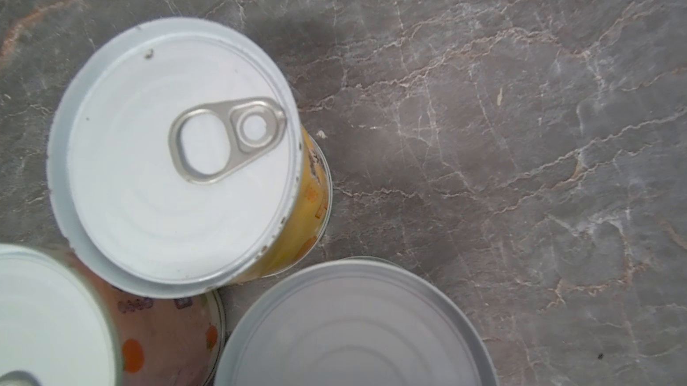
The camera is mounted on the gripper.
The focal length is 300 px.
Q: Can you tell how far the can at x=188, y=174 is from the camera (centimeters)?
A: I'd say 8.5 centimeters.
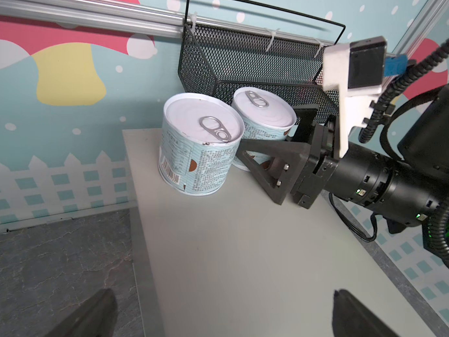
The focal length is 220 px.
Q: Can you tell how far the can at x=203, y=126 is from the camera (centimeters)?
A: I'd say 19.0 centimeters.
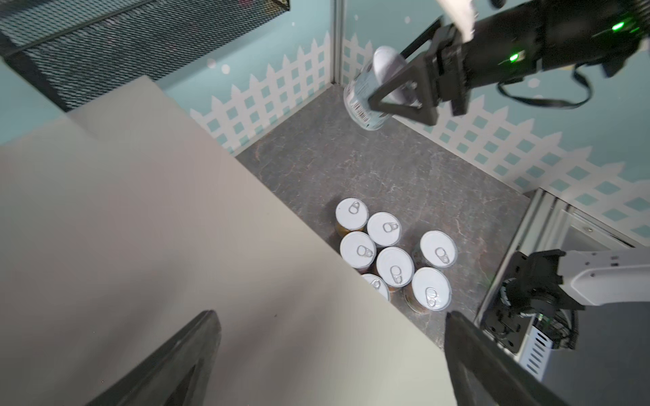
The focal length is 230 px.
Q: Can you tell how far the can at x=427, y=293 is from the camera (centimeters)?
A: I'd say 43.6 centimeters.
